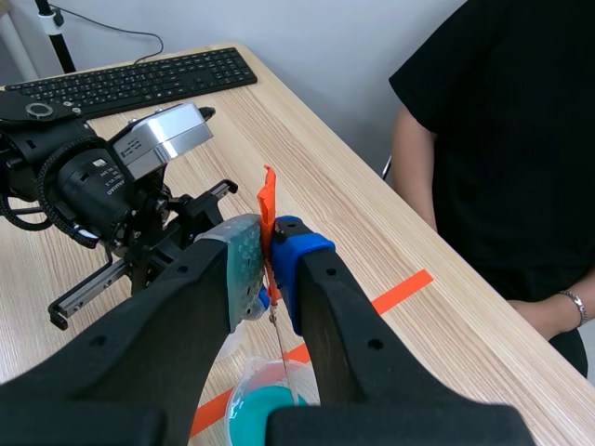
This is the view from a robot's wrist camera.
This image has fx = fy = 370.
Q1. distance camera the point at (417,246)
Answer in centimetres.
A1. It's roughly 53.0 cm from the lens.

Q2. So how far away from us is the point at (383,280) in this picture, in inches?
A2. 19.3 in.

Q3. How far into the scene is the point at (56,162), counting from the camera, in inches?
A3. Approximately 9.6 in.

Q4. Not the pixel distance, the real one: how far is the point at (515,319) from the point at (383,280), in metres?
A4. About 0.180 m apart.

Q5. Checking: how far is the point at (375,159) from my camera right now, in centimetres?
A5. I'd say 104.3 cm.

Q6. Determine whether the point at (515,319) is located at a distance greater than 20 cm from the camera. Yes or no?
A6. Yes.

